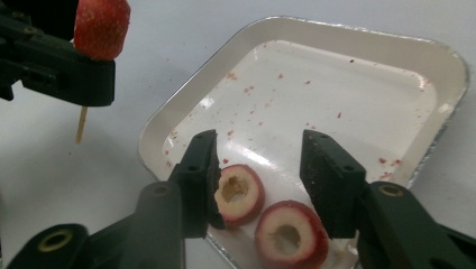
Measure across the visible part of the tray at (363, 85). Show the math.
Physical size ~ 15.7 cm
Opposite edges: (174, 94), (437, 138)
Size in the image = sqrt((437 - 174)**2 + (138 - 94)**2) = 267 px
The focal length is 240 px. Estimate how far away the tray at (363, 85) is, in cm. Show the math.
Depth = focal length * physical size / size in the image = 240 * 15.7 / 267 = 14.1 cm
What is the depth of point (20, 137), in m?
0.274
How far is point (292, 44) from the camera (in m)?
0.190
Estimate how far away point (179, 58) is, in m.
0.243
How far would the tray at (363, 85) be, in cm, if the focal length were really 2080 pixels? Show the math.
Depth = focal length * physical size / size in the image = 2080 * 15.7 / 267 = 122.3 cm
